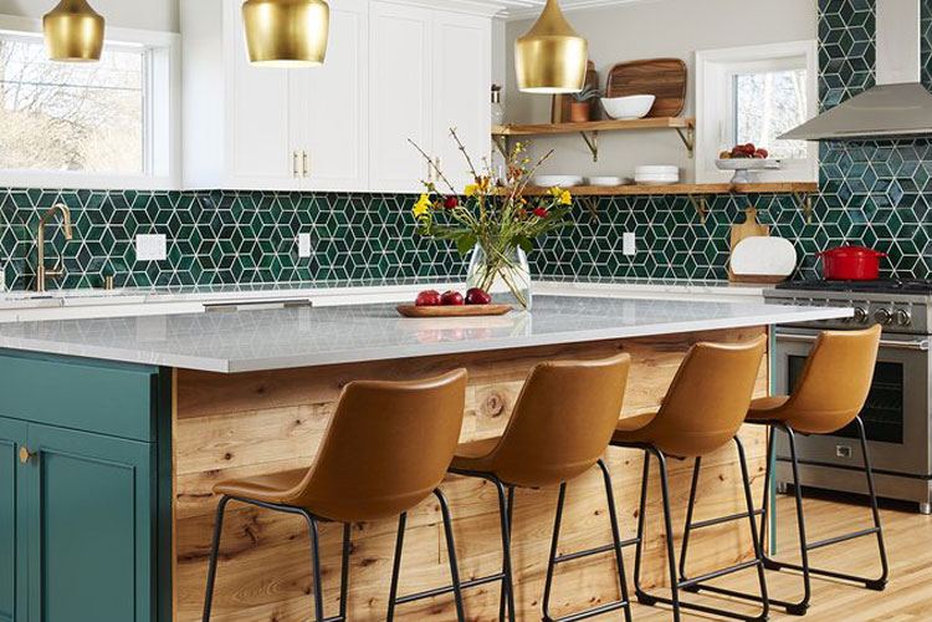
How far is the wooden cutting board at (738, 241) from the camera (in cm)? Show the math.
Opposite edges: (749, 207), (749, 283)
True size ≈ 35.8 cm
Size in the image = 283 - 207 = 76 px
Focal length ≈ 1440 px
Depth = focal length · true size / size in the image = 1440 · 35.8 / 76 = 678.3 cm
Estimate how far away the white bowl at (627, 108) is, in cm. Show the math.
Opposite edges: (601, 103), (655, 98)
True size ≈ 27.0 cm
Size in the image = √((655 - 601)² + (103 - 98)²) = 54 px
Depth = focal length · true size / size in the image = 1440 · 27.0 / 54 = 720.0 cm
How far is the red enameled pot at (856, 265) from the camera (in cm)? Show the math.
Opposite edges: (818, 256), (885, 256)
True size ≈ 29.4 cm
Size in the image = 885 - 818 = 67 px
Depth = focal length · true size / size in the image = 1440 · 29.4 / 67 = 631.9 cm
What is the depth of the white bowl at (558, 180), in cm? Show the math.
Opposite edges: (532, 181), (584, 181)
True size ≈ 26.1 cm
Size in the image = 584 - 532 = 52 px
Depth = focal length · true size / size in the image = 1440 · 26.1 / 52 = 722.8 cm
